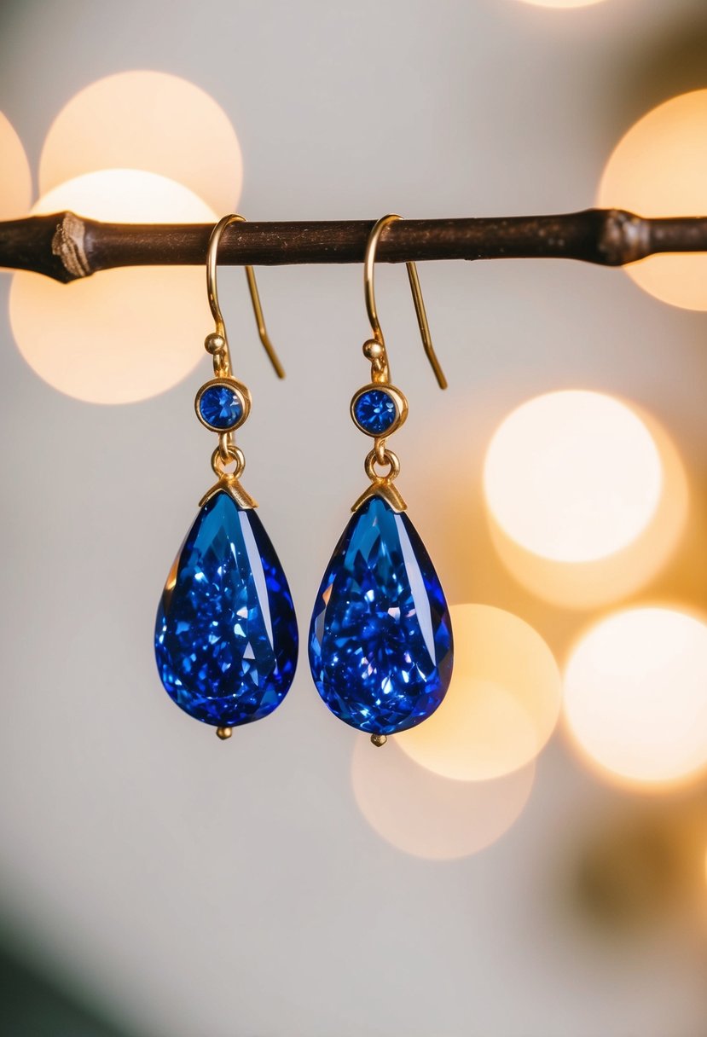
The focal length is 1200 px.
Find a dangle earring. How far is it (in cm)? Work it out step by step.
Position in the image: (379, 571)
Edges: (379, 742), (392, 215)
Span in the image = sqrt((392 - 379)**2 + (742 - 215)**2) = 527 px
True span ~ 4.4 cm
Distance from the camera = focal length * true span / span in the image = 1200 * 4.4 / 527 = 10.0 cm
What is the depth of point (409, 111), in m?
0.15
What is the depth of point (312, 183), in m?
0.15
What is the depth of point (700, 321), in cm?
14.4
